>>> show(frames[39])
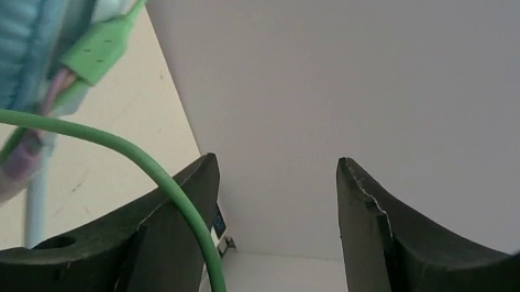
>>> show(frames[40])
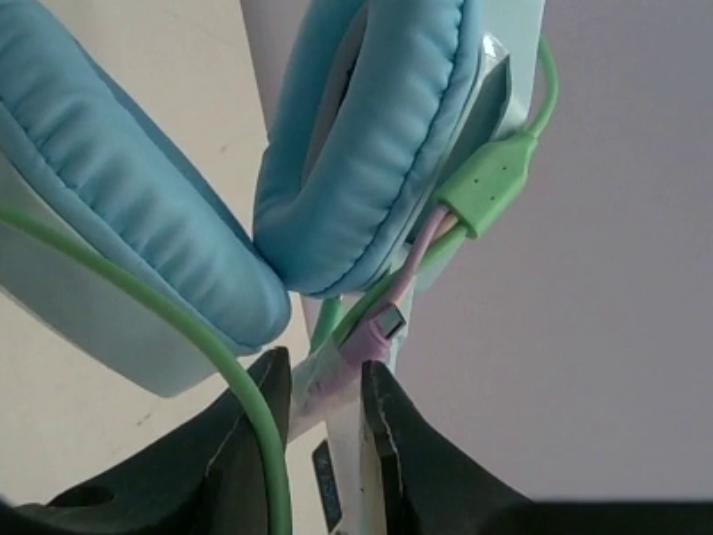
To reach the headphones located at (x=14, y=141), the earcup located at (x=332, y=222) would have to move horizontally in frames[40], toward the left.
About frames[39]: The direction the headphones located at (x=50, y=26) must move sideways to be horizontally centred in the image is right.
